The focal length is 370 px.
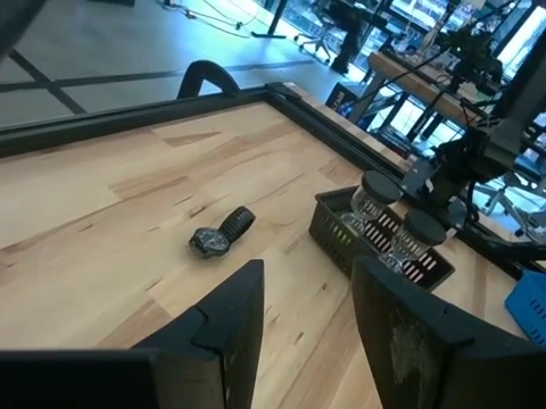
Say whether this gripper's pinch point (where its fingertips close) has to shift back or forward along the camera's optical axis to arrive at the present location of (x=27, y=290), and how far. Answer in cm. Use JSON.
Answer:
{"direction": "forward", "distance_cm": 15.1}

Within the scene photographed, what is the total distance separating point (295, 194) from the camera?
505 mm

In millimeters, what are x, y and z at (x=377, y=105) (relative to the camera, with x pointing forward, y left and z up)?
(2495, -708, 676)

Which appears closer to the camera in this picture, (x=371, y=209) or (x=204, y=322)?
(x=204, y=322)

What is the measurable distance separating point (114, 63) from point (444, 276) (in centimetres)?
264.7

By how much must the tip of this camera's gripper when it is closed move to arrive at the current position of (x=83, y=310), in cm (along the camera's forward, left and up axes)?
(15.6, 14.8, -5.7)

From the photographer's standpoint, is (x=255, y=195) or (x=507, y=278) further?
(x=507, y=278)

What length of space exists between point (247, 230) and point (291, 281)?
0.250 ft

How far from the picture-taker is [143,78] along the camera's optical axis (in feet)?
8.222

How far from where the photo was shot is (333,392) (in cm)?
30.0

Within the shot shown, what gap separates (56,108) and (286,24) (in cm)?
373.5

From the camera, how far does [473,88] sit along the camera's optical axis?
6.083 feet

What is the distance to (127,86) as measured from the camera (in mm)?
2335

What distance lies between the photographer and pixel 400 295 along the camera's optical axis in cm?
7.7

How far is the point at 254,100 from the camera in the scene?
2.243ft

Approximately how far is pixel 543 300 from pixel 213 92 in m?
0.583

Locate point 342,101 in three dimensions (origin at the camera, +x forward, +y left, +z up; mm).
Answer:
(2466, -469, 689)

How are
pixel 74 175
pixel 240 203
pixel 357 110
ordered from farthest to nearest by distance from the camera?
pixel 357 110
pixel 240 203
pixel 74 175

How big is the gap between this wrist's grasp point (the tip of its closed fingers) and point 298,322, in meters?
0.248

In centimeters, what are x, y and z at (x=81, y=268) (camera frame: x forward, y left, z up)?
(28.9, 15.0, -5.0)

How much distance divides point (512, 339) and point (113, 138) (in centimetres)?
44.5

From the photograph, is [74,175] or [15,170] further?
[74,175]

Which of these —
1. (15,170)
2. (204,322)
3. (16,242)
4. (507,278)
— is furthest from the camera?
(507,278)

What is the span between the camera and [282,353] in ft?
1.010

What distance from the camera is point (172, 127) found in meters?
0.501

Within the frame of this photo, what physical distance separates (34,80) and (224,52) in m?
1.937

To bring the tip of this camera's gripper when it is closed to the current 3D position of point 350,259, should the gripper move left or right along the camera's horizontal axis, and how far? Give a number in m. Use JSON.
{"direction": "right", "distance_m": 0.074}
